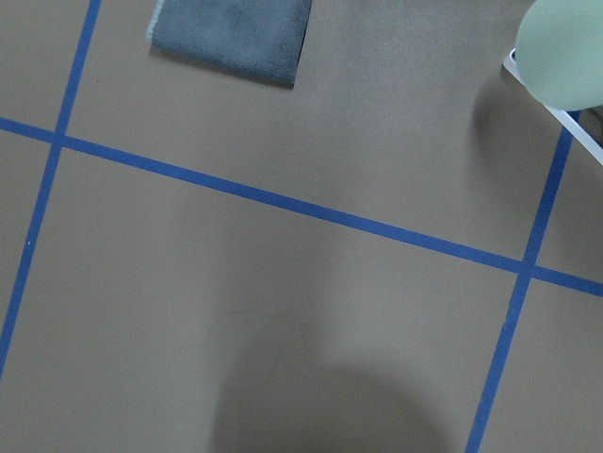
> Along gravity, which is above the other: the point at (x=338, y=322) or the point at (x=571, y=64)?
point at (x=571, y=64)
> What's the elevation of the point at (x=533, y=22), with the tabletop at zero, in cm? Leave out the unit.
7.5
